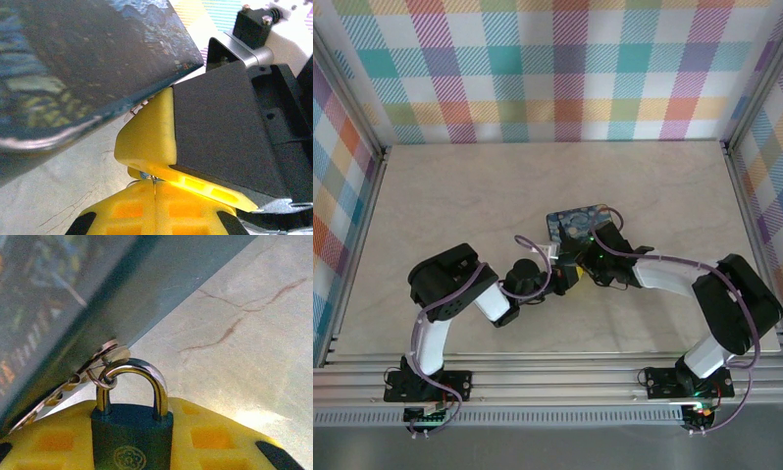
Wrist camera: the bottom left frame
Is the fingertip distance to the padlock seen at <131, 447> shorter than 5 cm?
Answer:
Yes.
